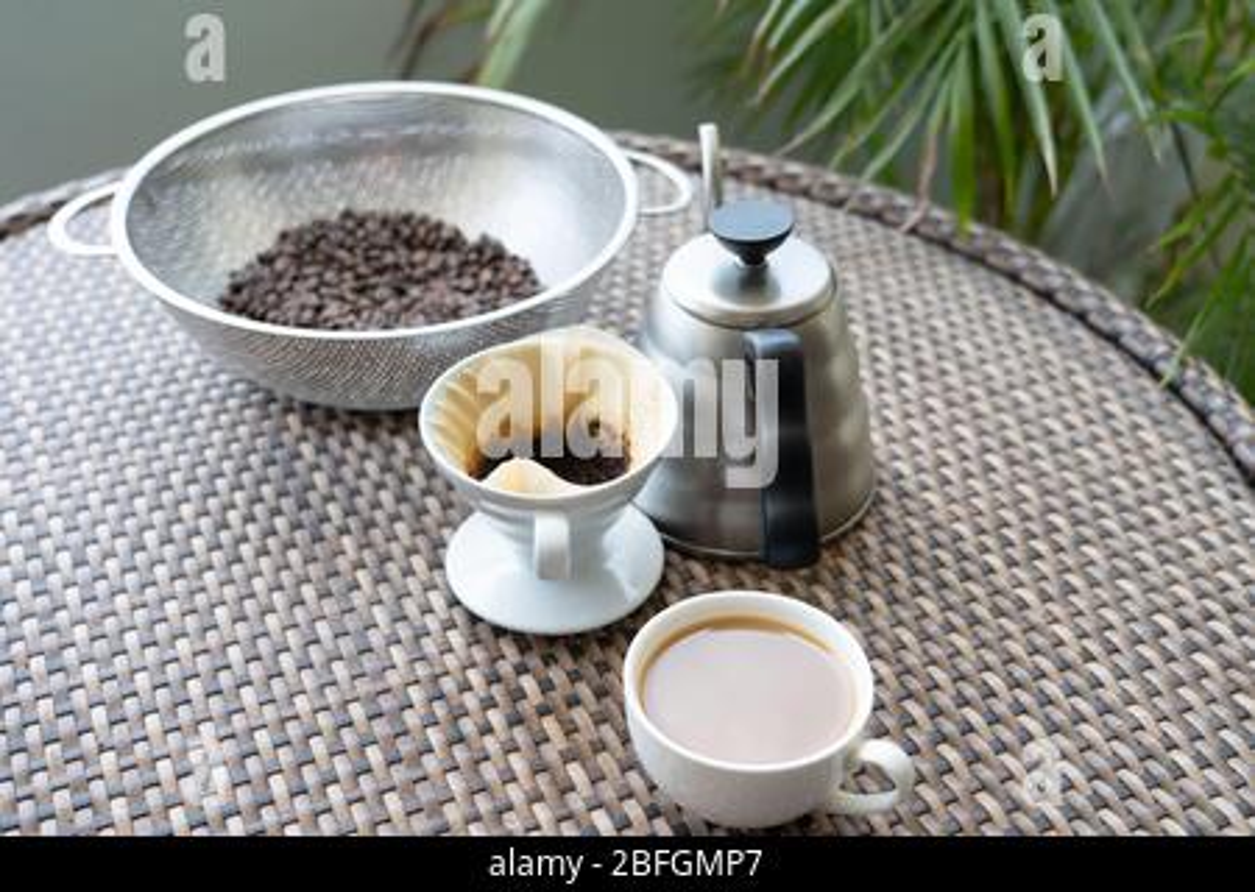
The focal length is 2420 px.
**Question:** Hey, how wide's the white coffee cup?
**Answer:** 3.5 inches

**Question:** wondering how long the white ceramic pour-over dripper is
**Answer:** 5.0 inches

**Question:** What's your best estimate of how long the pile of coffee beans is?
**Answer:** 5.7 inches

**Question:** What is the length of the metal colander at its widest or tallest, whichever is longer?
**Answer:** 12.4 inches

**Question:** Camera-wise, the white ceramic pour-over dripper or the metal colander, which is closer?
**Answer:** The white ceramic pour-over dripper

